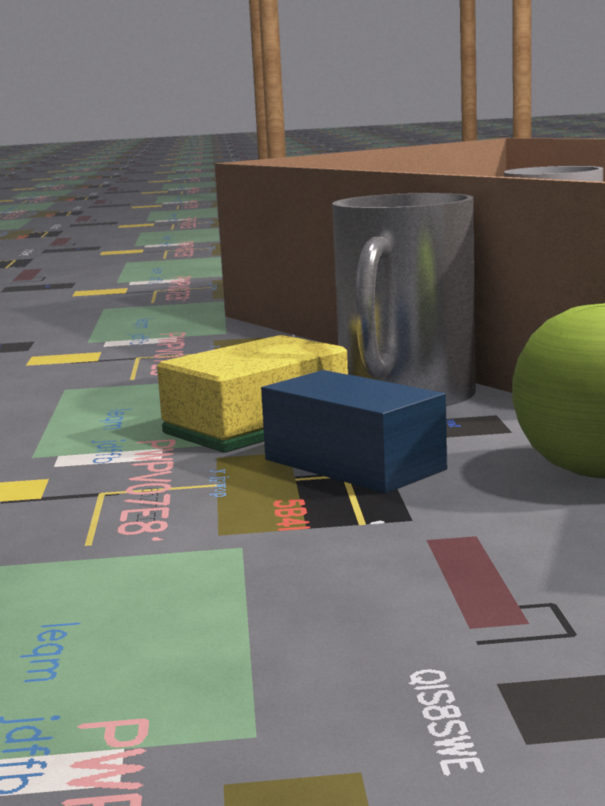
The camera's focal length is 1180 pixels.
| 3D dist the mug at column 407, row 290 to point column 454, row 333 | 38 millimeters. |
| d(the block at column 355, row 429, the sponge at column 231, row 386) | 86 millimeters. |
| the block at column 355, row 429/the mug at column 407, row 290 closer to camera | The block. |
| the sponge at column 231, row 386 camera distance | 577 millimeters. |
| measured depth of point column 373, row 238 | 606 millimeters. |
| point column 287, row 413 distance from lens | 549 millimeters. |
